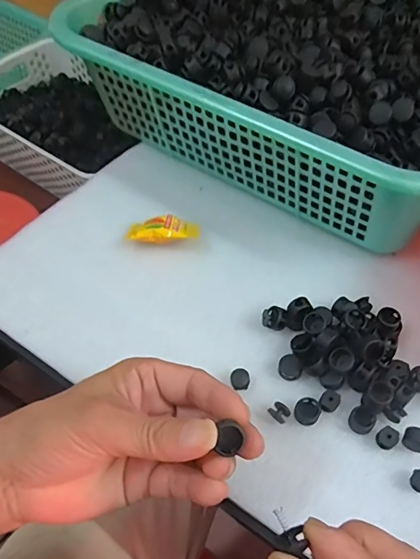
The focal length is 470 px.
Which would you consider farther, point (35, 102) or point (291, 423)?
point (35, 102)

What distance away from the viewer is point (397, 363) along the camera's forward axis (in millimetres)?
315

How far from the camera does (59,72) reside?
2.883 ft

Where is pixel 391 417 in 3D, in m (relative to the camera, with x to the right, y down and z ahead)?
(0.120, 0.091, 0.296)

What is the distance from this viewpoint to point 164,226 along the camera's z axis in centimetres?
39.5

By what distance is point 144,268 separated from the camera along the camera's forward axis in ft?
1.309

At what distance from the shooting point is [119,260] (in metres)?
0.404

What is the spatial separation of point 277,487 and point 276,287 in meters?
0.157

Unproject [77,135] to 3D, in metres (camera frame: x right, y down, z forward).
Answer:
(-0.184, -0.199, 0.723)

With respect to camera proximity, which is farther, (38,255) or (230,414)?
(38,255)

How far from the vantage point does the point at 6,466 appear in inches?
9.50

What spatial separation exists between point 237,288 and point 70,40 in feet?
0.807

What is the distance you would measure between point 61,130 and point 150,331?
0.464m

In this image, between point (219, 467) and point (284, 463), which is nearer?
point (219, 467)

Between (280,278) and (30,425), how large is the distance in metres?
0.218

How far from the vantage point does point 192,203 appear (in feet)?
1.439

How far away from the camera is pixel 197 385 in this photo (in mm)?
252

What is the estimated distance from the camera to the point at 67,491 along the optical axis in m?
0.253

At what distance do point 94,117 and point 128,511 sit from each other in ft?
1.901

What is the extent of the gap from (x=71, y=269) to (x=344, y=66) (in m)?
0.274

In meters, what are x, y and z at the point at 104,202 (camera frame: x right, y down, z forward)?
(-0.091, -0.065, 0.437)

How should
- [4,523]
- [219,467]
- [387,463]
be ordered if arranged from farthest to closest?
[387,463]
[4,523]
[219,467]

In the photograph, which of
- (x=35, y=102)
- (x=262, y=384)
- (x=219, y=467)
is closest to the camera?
(x=219, y=467)
